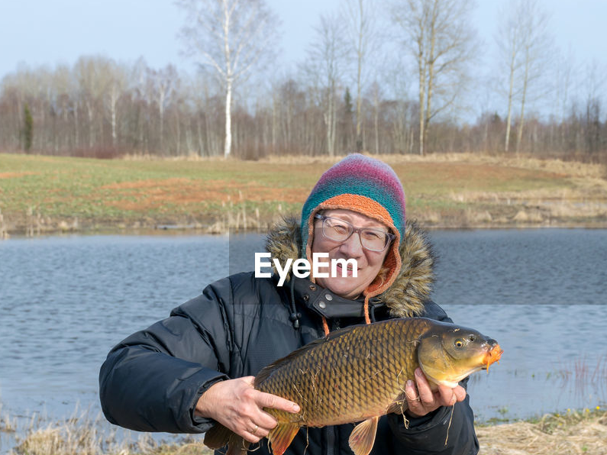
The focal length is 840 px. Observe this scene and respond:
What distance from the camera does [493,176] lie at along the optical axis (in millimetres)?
45505

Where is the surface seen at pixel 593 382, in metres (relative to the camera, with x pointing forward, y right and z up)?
(9.41, 3.37, -1.80)

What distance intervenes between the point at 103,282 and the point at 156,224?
1266 cm

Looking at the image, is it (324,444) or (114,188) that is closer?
(324,444)

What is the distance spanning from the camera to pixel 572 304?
49.5 ft

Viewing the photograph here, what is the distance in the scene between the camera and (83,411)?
8.31 meters

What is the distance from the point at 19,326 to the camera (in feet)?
43.4

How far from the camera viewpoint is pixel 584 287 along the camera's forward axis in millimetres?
17200

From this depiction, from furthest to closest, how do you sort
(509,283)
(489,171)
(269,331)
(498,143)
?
(498,143)
(489,171)
(509,283)
(269,331)

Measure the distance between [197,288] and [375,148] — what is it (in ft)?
146

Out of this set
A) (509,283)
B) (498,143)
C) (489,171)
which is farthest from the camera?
(498,143)

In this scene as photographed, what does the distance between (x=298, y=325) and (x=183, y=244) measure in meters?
22.4

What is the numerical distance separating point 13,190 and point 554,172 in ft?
98.4

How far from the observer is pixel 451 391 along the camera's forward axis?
1.97 meters

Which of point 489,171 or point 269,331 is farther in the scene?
point 489,171

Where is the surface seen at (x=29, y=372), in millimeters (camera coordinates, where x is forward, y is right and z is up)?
(10315, -3288, -1758)

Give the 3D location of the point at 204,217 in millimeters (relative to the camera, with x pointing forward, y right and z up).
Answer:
(31005, -3600, 336)

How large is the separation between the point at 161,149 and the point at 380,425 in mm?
72679

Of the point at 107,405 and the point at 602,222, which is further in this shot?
the point at 602,222

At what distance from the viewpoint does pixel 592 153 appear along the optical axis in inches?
2202

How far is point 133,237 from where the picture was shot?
1063 inches

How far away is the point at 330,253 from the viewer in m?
2.47

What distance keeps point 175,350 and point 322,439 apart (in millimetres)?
462
